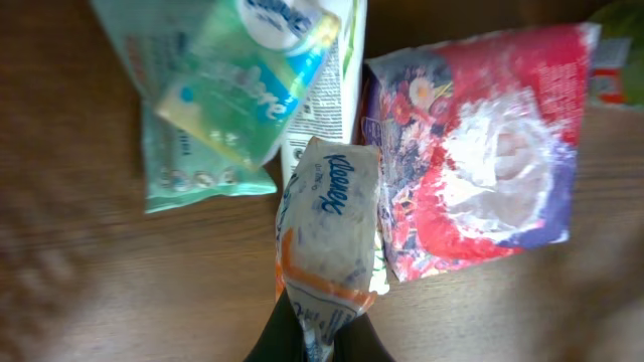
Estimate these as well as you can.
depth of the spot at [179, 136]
~17.0 cm.
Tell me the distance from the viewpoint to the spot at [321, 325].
~7.0 cm.
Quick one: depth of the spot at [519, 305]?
~29.6 cm.
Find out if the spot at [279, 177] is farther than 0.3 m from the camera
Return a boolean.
False
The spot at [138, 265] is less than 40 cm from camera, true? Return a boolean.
True
